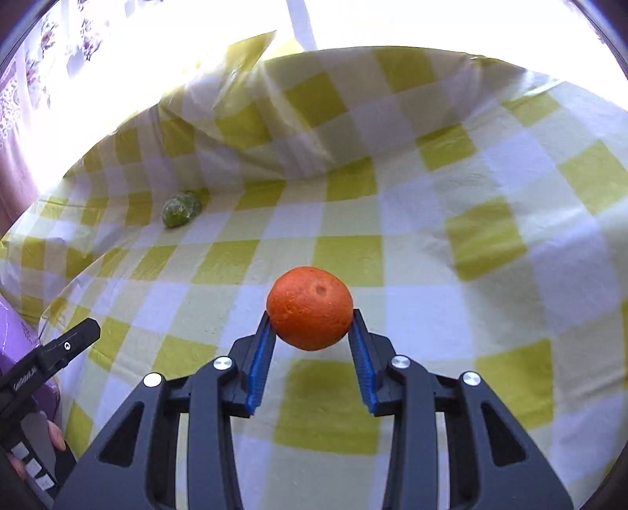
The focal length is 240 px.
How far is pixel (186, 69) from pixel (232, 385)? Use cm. Roughly 39.1 centimeters in a straight line.
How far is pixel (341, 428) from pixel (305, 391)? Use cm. Roughly 3.1 centimeters in a straight line.
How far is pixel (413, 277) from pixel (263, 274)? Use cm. Roughly 11.8 centimeters in a straight line.
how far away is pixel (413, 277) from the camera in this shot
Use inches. Its depth is about 6.6 inches.
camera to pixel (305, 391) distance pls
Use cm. I'd say 12.6 centimeters.
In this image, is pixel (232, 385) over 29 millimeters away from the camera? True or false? True.
